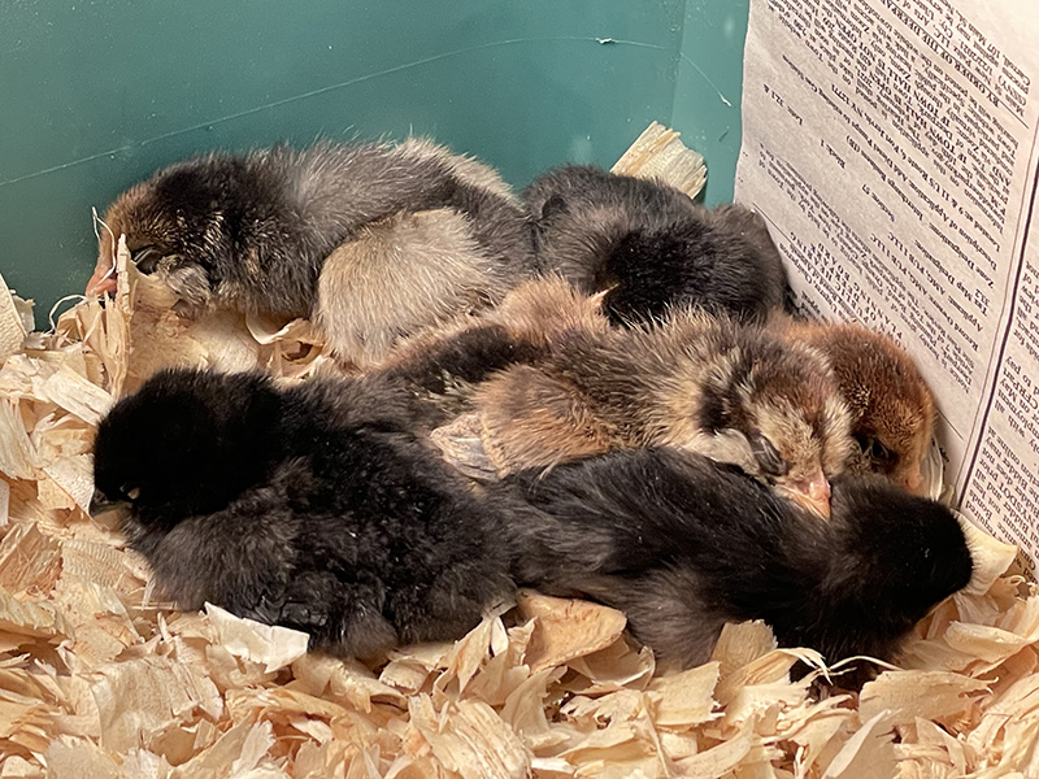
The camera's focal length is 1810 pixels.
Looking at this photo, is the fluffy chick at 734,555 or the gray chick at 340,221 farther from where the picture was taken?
The gray chick is farther.
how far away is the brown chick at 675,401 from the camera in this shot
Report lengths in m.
The camera is 0.358m from the brown chick at 675,401.
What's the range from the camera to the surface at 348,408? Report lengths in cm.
Looks like 35.4cm.
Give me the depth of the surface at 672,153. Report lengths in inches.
17.8in from the camera.
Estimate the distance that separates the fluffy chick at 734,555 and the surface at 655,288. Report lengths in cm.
About 7.8cm apart.
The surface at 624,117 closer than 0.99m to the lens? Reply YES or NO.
YES
